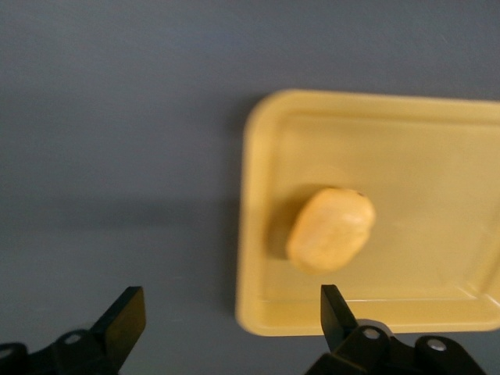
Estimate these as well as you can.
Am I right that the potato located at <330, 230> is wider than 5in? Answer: No
